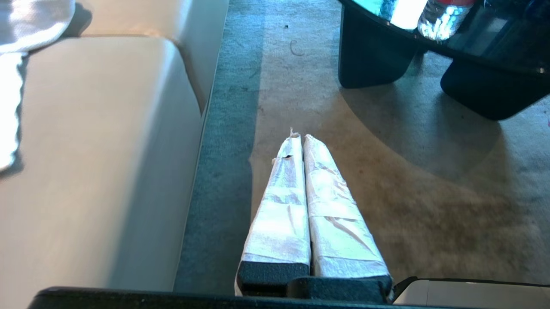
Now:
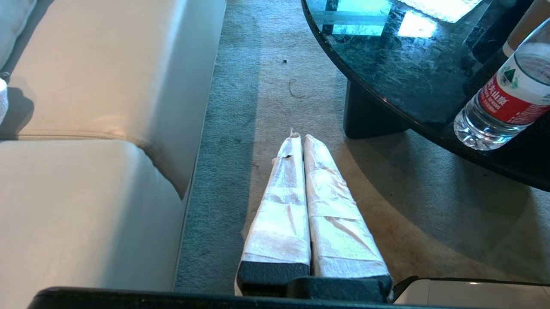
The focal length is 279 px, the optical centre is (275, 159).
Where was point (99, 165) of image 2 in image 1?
[146, 51]
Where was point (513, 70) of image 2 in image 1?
out of view
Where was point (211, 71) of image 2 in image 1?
[223, 21]
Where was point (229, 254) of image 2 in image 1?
[237, 176]
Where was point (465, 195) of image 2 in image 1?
[444, 133]
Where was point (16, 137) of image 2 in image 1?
[79, 36]
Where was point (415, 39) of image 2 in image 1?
out of view
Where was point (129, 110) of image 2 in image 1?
[165, 20]
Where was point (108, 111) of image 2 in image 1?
[149, 19]
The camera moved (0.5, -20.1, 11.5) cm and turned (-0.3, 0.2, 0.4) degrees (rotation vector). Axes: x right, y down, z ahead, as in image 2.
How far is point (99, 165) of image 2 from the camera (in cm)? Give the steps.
In image 1: (146, 51)
Lens distortion: small
With the camera's turn undone = (146, 51) rotated by (0.3, -0.2, -0.4) degrees = (144, 50)
Shift in y = 50 - 165 = -115 px
Pixels from centre = 50 - 159 = -109 px
Depth = (focal length × move down - pixels from centre × move ahead) / shift = (279 × (-20.1) - (-109) × 11.5) / (-115) = (-5607.9 - (-1253.5)) / (-115) = -4354.4 / (-115) = 37.9 cm
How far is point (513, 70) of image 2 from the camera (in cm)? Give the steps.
In image 1: out of view, so can't triangulate
Estimated depth ≈ 28.0 cm
